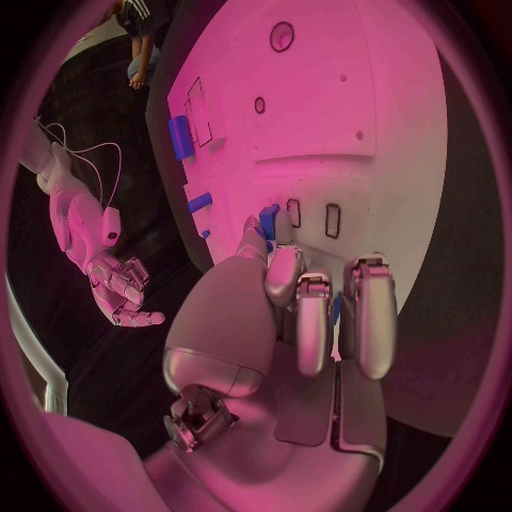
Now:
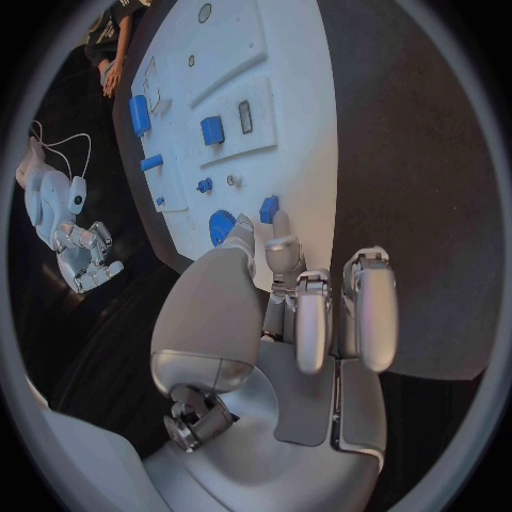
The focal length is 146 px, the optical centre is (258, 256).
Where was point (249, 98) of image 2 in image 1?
[342, 204]
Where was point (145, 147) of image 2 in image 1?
[188, 173]
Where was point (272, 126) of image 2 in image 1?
[360, 244]
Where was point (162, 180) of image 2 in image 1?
[210, 216]
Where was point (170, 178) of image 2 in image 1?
[220, 220]
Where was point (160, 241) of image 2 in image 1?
[197, 254]
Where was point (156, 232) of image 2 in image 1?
[193, 244]
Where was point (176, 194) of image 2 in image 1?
[227, 238]
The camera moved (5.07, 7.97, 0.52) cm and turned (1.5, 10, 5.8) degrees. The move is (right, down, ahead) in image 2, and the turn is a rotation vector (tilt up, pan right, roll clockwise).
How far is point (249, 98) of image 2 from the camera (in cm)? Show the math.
In image 1: (342, 204)
Lens distortion: too large to triangulate
Depth by eye ~ 10.3 cm
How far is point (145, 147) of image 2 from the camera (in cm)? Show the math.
In image 1: (188, 173)
Lens distortion: too large to triangulate
Depth by eye ~ 24.4 cm
